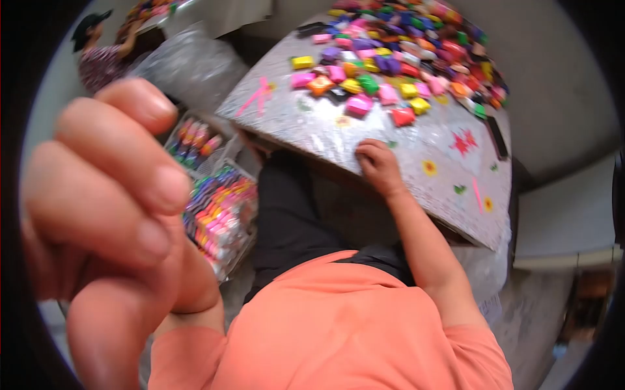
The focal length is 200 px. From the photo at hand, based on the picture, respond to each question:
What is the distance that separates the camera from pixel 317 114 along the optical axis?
1.557 feet

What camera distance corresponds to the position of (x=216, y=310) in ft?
0.726

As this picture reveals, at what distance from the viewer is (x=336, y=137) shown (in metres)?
0.462

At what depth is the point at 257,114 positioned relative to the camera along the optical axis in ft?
1.560

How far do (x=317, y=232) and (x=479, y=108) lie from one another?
70.6 centimetres

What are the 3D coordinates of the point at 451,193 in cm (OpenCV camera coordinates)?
(33.2, -1.3, 44.9)

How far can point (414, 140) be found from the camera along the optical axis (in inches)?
18.39

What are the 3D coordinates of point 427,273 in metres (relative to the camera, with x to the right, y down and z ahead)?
(0.174, 0.126, 0.289)

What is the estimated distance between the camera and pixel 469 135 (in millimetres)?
493

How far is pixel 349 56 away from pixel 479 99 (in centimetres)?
52.2

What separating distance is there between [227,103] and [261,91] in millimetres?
107

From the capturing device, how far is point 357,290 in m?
0.252

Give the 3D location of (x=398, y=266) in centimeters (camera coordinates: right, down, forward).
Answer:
(15.0, 13.7, 36.9)

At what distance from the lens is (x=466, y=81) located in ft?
1.653

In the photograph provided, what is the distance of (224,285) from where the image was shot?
0.943 meters

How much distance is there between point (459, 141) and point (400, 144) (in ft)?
0.717

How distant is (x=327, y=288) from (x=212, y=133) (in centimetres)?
122.6

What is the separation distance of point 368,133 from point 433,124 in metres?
0.212
